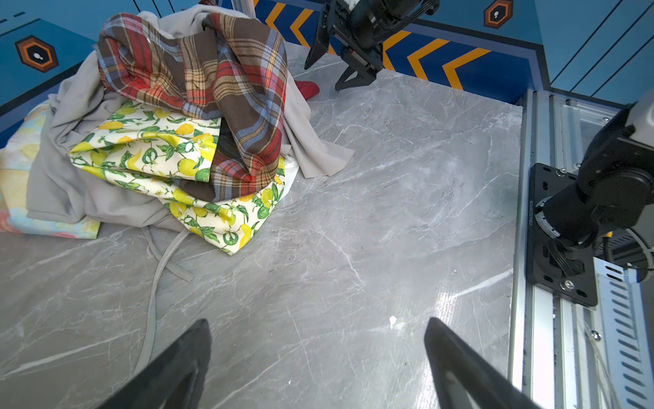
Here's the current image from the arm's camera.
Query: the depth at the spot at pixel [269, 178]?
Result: I'd say 276 millimetres.
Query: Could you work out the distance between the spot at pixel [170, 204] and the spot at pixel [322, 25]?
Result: Approximately 315 millimetres.
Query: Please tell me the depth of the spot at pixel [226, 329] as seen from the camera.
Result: The spot at pixel [226, 329] sits about 263 millimetres away.
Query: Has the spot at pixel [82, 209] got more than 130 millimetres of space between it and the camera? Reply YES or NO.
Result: YES
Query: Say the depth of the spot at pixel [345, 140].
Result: I'd estimate 411 millimetres.
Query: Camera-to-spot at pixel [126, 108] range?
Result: The depth is 298 millimetres.
